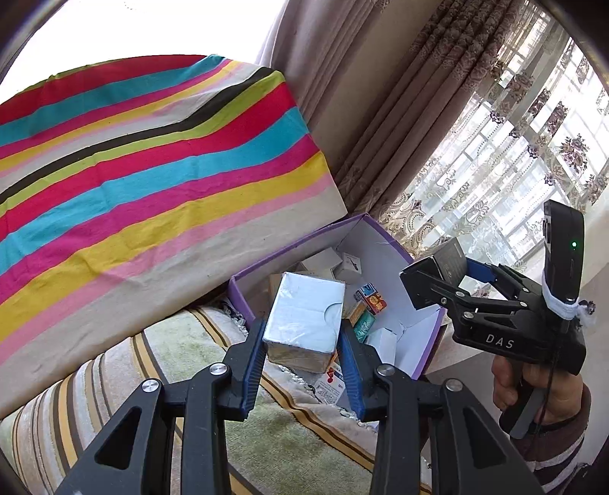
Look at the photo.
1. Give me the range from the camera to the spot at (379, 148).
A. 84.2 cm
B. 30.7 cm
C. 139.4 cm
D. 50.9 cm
A
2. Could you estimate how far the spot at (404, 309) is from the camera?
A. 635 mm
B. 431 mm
B
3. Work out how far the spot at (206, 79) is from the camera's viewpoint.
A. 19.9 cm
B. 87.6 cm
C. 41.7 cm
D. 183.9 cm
C
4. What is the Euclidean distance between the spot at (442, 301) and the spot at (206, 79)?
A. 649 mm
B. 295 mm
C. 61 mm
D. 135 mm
A
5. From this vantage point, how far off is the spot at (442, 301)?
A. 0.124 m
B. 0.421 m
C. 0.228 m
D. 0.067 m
A
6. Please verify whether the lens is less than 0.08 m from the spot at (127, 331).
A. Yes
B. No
B
